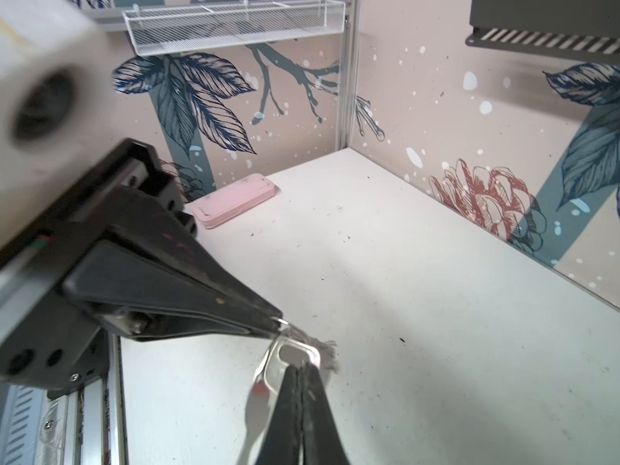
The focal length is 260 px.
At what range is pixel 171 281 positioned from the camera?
0.10m

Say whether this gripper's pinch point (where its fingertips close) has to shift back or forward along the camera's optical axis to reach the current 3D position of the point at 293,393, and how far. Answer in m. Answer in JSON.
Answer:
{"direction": "back", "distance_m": 0.017}

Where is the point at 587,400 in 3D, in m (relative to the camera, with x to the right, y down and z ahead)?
(0.357, 0.203, 0.351)

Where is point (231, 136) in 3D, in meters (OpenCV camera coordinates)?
(-0.219, -0.249, 0.715)

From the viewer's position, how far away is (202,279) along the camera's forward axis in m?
0.11

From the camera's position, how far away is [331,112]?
84.9 cm

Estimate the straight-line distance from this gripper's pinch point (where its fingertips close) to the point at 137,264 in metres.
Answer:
0.07

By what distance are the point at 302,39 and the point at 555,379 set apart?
0.82 m

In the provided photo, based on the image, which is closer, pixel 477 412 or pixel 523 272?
pixel 477 412

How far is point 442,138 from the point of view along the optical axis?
25.05 inches

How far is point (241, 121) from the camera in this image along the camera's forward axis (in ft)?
2.32

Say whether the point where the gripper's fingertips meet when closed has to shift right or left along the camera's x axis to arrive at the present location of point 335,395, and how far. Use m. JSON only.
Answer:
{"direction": "right", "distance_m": 0.038}

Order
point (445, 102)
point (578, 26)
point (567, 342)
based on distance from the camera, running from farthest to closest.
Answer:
1. point (445, 102)
2. point (567, 342)
3. point (578, 26)

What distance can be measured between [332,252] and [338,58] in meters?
0.57

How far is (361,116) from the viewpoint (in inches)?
32.56

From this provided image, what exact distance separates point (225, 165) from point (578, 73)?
74.5 cm

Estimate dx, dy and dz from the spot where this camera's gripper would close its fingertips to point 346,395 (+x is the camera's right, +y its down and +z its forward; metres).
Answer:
(0.052, 0.155, 0.261)

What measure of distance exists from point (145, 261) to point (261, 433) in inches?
12.49

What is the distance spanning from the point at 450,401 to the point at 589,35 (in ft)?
1.40

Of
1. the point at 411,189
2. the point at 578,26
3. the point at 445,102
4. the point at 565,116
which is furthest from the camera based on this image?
the point at 411,189

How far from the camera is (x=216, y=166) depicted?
0.73 metres

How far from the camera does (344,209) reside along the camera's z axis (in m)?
0.64

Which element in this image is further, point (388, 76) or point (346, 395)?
point (388, 76)

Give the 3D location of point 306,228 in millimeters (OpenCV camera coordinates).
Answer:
(-9, -8, 591)

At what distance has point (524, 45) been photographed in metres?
0.35

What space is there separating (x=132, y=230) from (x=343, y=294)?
402mm
